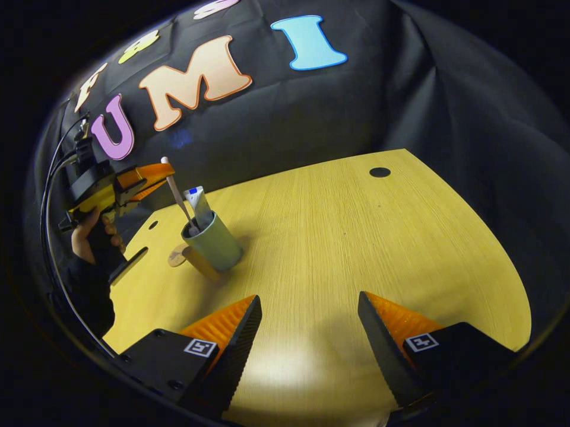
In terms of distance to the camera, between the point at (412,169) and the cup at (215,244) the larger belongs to the point at (412,169).
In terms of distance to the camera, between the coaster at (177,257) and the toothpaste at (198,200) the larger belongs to the coaster.
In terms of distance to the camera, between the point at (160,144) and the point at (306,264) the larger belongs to the point at (160,144).
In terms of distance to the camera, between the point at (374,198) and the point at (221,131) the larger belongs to the point at (221,131).
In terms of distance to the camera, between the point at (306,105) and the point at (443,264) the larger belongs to the point at (306,105).
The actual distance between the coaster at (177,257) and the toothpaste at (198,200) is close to 23 centimetres.
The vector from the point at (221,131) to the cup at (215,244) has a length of 43 centimetres.
